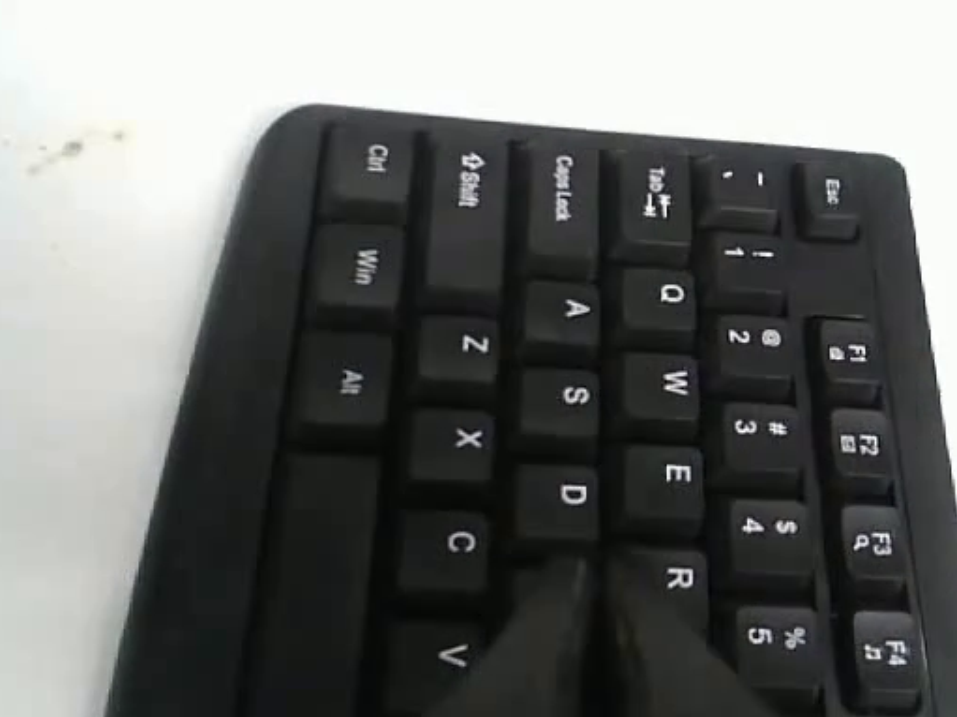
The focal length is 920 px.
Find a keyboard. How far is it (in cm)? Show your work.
Location: (497, 347)
Opposite edges: (156, 506), (947, 457)
Span in the image = √((947 - 156)² + (506 - 457)²) = 793 px
Real span ≈ 14.5 cm
Depth = focal length × real span / span in the image = 920 × 14.5 / 793 = 16.8 cm
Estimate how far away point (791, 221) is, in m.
0.197
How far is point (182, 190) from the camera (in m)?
0.198
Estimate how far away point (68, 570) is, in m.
0.165
